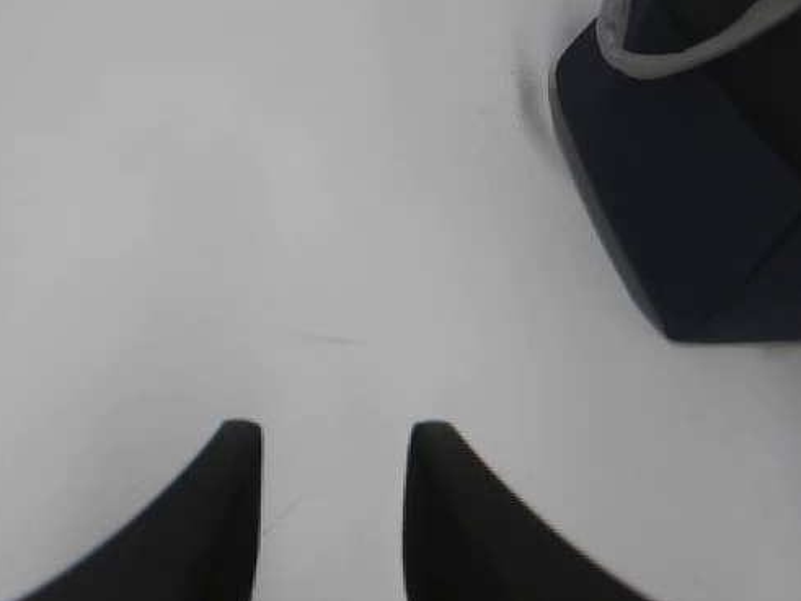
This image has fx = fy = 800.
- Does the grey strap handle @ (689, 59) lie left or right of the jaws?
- right
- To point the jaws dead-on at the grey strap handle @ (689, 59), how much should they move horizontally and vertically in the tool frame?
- 174 millimetres to the right and 47 millimetres up
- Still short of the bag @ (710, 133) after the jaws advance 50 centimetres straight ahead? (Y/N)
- N
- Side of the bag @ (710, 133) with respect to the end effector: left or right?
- right
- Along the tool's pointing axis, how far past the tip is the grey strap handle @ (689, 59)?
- approximately 320 millimetres
